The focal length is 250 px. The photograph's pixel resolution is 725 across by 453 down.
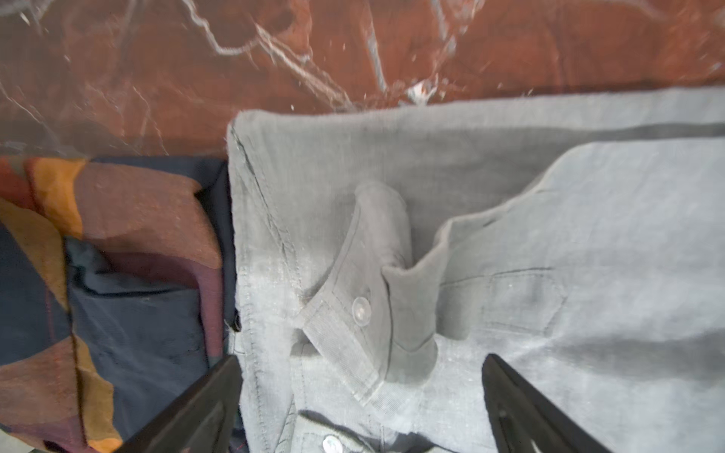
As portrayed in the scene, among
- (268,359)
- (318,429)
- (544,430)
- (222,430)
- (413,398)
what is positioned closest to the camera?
(544,430)

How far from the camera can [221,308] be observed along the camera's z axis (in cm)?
15.5

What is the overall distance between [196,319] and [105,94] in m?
0.15

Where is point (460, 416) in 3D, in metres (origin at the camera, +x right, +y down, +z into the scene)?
(0.048, 0.088, 0.124)

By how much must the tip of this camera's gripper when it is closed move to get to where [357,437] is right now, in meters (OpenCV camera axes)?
(-0.001, 0.053, 0.039)

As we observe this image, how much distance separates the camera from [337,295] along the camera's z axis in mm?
121

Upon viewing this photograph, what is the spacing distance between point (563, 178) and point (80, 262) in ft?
0.80

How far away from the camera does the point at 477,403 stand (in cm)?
12.2

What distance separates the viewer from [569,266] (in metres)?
0.10

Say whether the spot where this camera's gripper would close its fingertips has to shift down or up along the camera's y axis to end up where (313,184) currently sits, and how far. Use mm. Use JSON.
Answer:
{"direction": "up", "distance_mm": 70}

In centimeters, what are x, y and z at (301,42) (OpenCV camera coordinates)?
(-3.0, -8.5, 12.7)

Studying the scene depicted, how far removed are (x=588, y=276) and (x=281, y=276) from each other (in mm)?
143

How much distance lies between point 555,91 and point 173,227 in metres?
0.19

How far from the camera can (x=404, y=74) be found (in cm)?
11.7

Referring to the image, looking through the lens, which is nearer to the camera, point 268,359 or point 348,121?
point 348,121

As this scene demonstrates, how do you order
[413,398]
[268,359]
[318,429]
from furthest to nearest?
[268,359] → [318,429] → [413,398]

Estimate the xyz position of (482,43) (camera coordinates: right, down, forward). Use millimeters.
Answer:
(51, -71, 106)

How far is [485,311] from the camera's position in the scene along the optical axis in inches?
4.55

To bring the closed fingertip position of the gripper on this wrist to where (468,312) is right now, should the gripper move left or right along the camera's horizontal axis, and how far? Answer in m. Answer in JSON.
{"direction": "right", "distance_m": 0.049}

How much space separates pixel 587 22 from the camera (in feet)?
0.31

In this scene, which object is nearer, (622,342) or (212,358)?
(622,342)

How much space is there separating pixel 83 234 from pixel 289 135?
0.465ft

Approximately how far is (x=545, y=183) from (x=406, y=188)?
0.176 ft

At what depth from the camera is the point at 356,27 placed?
0.390 feet

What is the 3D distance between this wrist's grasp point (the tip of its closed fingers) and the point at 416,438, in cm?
6.9

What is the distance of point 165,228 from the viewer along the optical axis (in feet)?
0.47

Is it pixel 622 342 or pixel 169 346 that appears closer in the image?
pixel 622 342
